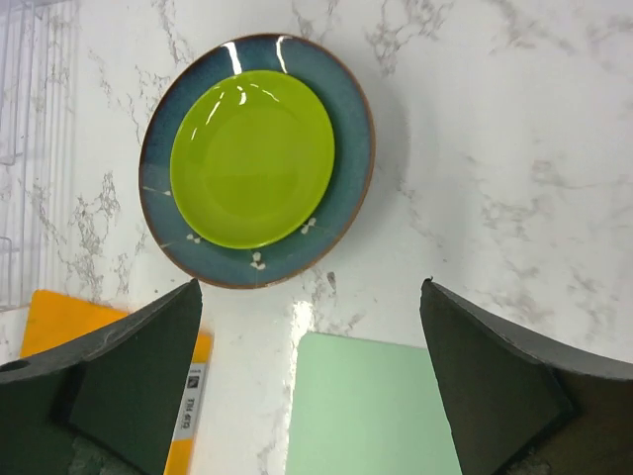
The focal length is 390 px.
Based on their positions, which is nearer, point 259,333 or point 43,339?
point 259,333

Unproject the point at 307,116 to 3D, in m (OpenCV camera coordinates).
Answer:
(-0.006, -0.101, 0.321)

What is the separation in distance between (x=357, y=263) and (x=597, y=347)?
183 millimetres

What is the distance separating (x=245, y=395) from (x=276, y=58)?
0.296 metres

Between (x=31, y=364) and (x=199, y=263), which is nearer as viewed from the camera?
(x=31, y=364)

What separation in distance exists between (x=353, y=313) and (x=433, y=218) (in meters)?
0.103

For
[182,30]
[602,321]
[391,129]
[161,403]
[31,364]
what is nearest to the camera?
[31,364]

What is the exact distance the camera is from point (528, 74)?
302 mm

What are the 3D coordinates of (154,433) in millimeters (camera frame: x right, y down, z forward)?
(-44, 54, 106)

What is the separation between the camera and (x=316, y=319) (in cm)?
33.6

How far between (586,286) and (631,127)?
120 millimetres

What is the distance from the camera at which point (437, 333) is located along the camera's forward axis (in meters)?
0.130

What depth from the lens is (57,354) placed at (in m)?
0.083

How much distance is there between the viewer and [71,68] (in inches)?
18.20

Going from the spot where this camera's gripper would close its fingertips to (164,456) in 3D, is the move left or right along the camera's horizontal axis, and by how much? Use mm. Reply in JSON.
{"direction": "left", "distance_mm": 43}

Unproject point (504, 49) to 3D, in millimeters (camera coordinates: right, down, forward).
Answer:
(154, -152, 310)

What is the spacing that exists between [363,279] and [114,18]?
420 mm

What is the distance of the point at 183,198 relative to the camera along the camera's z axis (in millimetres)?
339

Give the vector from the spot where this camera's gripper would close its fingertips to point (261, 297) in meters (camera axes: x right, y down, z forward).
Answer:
(-0.047, 0.033, 0.205)

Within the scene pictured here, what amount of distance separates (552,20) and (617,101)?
82mm

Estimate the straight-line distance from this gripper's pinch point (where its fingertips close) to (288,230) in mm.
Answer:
157

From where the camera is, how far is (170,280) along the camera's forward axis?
38.7 centimetres

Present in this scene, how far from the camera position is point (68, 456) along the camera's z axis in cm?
7.1

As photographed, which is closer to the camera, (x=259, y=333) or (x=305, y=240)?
(x=305, y=240)

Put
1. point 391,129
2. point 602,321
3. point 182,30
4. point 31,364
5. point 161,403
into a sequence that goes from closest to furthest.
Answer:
1. point 31,364
2. point 161,403
3. point 602,321
4. point 391,129
5. point 182,30

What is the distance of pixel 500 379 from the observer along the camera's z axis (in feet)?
0.283

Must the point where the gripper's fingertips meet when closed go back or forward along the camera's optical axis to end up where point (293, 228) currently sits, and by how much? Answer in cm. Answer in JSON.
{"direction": "forward", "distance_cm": 15.2}
